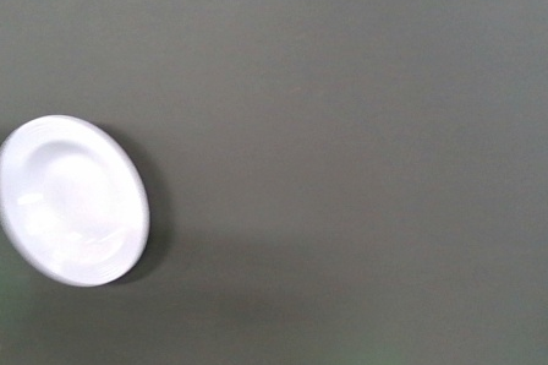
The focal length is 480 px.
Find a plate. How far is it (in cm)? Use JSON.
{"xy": [72, 208], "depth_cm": 61.4}
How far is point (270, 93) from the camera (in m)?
0.507
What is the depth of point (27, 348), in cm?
74.1
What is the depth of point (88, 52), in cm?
55.3
